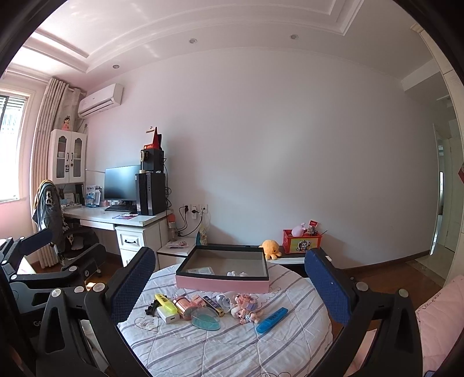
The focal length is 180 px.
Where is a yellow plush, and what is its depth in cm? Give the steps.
Position in the image: (270, 248)
Opposite edges: (266, 239), (276, 259)
Size in the image = sqrt((276 - 266)^2 + (259 - 239)^2) = 22 px
True size: about 18.2 cm
Depth = focal length * true size / size in the image = 180 * 18.2 / 22 = 148.9 cm
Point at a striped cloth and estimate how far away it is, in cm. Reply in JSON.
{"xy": [220, 345], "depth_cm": 27.4}
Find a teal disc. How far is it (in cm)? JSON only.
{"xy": [205, 321], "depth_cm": 34.8}
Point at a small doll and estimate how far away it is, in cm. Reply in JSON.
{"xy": [245, 310], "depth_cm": 34.9}
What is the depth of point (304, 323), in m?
0.316
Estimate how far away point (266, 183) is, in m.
1.620
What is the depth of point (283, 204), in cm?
161.6
